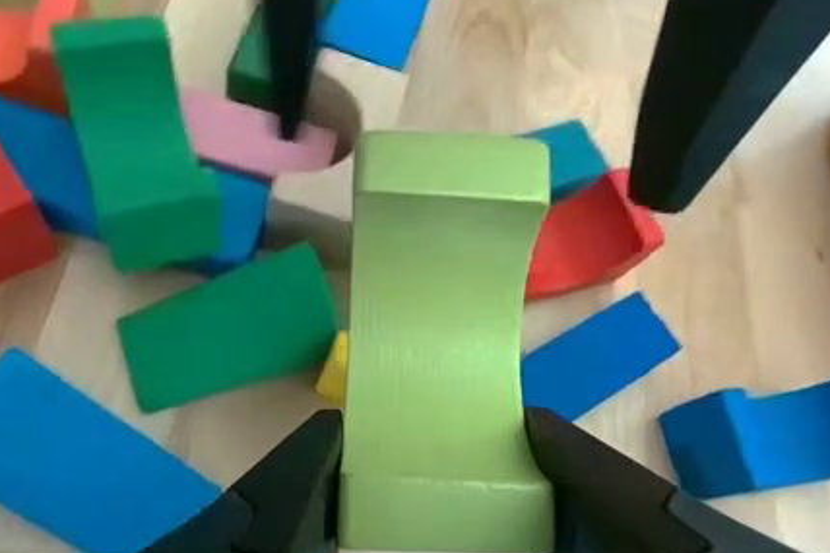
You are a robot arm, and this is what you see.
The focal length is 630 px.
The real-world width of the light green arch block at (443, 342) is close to 3 cm.
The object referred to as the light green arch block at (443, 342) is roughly 6 cm long.
